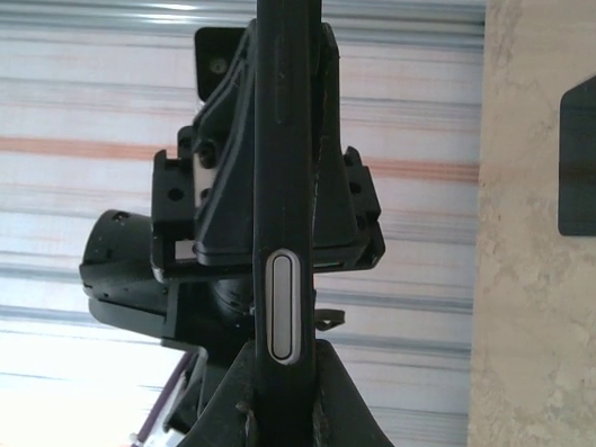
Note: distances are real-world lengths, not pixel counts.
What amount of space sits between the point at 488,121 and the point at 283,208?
67.8cm

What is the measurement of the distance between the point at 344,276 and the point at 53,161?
0.55 m

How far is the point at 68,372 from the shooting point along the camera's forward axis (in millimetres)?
760

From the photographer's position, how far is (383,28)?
0.76m

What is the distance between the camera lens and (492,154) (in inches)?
25.61

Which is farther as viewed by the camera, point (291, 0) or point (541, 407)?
point (541, 407)

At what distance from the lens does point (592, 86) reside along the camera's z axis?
0.41 metres

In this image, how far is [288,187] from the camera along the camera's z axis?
0.08m

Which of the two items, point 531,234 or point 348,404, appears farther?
point 531,234

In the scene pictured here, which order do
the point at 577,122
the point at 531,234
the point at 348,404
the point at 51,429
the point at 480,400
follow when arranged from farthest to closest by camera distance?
the point at 51,429 → the point at 480,400 → the point at 531,234 → the point at 577,122 → the point at 348,404

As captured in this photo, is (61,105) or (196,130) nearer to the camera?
(196,130)

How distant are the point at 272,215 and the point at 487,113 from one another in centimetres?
68.9

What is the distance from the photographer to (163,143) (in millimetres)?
770

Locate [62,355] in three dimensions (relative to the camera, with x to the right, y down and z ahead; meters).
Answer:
(-0.411, 0.230, 0.761)

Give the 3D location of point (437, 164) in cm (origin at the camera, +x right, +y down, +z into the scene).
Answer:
(23.8, -10.0, 76.2)

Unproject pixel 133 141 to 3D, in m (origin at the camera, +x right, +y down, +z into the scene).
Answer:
(-0.291, -0.146, 0.771)

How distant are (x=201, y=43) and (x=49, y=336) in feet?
2.39

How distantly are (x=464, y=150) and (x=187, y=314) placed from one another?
625 millimetres

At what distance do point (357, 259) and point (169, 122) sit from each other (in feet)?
2.17

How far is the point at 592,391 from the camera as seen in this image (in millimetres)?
405

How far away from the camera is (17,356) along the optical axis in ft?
2.50

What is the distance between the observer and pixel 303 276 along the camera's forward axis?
7.6cm

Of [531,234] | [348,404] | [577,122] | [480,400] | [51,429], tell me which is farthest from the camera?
[51,429]
